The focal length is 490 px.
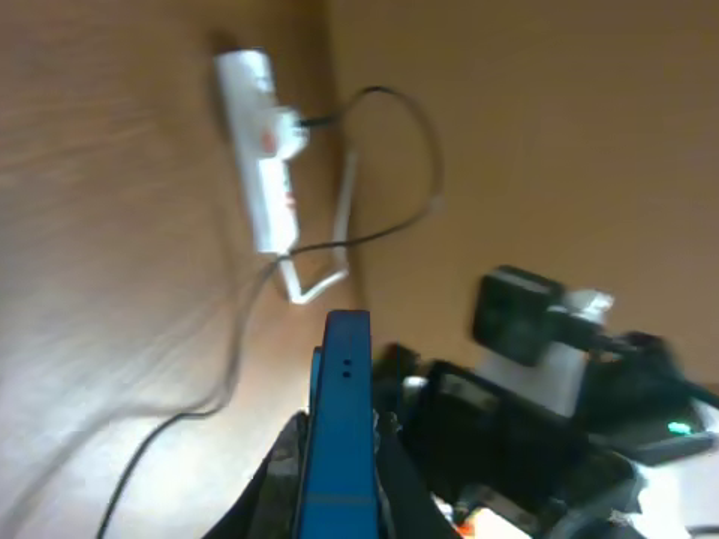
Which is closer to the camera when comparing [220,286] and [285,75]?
[220,286]

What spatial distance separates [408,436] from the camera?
28.4 centimetres

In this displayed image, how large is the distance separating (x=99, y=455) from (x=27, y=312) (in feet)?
0.350

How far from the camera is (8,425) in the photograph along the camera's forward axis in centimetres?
24.8

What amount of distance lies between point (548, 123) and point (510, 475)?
2.179 feet

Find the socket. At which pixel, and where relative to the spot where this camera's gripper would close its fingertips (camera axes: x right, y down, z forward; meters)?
(256,157), offset (-0.101, -0.147, 0.396)

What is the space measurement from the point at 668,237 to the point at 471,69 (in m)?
0.422

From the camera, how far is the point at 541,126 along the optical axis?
2.566 feet

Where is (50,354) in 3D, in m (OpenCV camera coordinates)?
(-0.178, 0.049, 0.274)

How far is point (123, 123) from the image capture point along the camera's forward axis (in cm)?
33.9

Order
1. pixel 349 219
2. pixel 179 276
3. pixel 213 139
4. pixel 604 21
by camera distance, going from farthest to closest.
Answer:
pixel 349 219, pixel 604 21, pixel 213 139, pixel 179 276

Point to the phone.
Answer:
[345, 427]

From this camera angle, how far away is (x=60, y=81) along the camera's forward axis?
0.289 meters

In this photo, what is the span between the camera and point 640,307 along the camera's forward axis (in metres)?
0.858

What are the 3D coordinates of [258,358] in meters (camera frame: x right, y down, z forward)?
(-0.109, 0.096, 0.522)

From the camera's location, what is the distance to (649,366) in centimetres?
28.6

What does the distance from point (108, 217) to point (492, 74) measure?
2.132ft

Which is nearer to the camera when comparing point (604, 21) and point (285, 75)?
point (285, 75)

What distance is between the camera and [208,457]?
42.5cm
